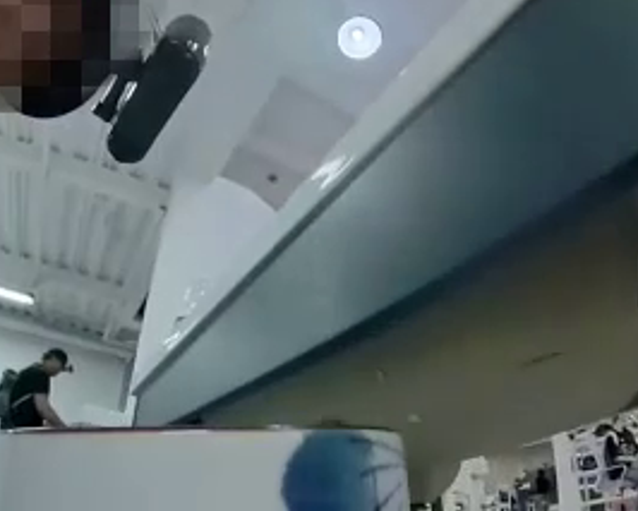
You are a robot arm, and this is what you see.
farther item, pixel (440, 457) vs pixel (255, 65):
Pixel (255, 65)
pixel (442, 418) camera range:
0.226 m
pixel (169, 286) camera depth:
2.006 m
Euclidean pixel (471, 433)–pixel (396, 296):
0.169 m
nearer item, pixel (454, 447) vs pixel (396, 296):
Pixel (396, 296)
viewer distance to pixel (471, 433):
0.242 m
